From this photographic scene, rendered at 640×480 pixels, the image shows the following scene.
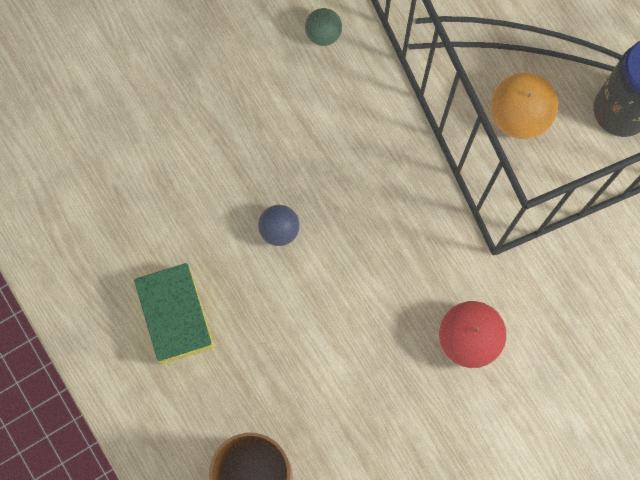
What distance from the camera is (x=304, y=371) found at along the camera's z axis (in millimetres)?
1292

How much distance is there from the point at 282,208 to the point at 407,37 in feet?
0.705

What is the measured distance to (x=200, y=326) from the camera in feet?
4.155

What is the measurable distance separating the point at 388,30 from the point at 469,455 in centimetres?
45.6

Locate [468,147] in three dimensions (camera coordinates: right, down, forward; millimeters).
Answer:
(144, -89, 1226)

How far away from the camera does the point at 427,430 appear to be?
1.280m

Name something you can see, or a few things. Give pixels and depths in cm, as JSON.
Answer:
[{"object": "ball", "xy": [278, 225], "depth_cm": 128.1}]

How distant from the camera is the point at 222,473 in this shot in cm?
126.7

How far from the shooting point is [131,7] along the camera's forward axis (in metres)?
1.375

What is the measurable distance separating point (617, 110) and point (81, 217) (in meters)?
0.562

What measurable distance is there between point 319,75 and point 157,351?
1.127 ft

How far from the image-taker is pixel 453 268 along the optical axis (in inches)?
51.77

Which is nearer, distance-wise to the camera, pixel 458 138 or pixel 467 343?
pixel 467 343

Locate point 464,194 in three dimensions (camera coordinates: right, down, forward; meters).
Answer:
(0.151, -0.048, 1.324)

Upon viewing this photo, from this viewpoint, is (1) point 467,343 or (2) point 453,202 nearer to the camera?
(1) point 467,343

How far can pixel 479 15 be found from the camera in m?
1.373

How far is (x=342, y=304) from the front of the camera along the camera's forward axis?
1.307 m
